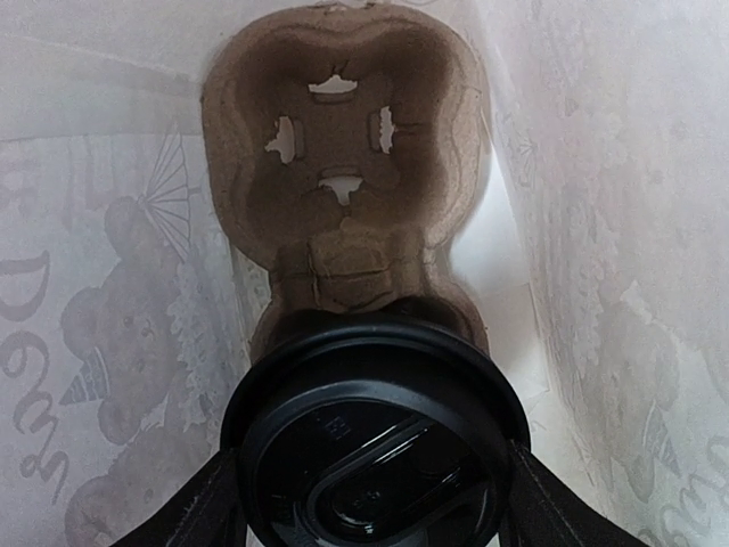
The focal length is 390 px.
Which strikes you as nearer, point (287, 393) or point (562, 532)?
point (562, 532)

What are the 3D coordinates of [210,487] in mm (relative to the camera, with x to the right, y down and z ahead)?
(-35, 49, 74)

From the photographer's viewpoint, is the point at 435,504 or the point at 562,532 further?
the point at 435,504

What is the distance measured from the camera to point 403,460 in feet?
0.267

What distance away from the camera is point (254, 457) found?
0.081 m

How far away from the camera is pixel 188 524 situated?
6.1cm

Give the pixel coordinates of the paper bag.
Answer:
(592,227)

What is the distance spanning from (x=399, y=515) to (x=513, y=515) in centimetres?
3.0

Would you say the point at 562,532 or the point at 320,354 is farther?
the point at 320,354

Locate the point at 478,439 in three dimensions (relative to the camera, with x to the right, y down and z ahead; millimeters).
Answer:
(24, 36, 77)

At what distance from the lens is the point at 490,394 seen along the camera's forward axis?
0.297 ft

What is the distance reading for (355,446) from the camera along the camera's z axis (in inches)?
3.21

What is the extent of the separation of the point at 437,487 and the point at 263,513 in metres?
0.044

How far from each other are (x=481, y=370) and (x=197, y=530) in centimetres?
7.5

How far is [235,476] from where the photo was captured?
8.6 centimetres

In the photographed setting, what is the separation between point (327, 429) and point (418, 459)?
0.022 meters

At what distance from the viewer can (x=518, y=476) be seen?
0.261 feet

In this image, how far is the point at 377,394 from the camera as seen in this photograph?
0.078 meters
